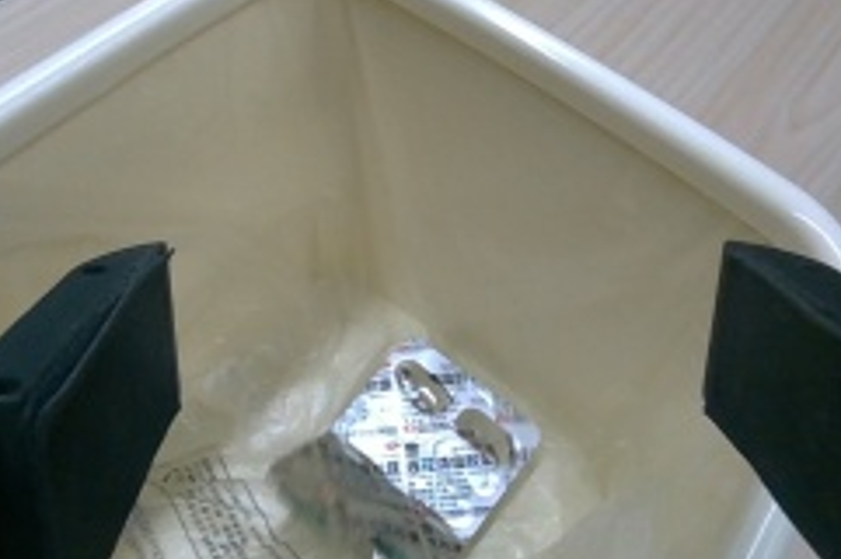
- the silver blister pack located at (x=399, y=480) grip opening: 7 cm.
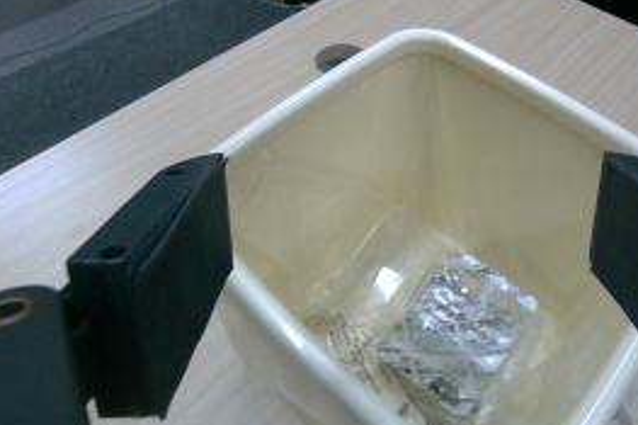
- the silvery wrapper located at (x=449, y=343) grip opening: 8 cm.
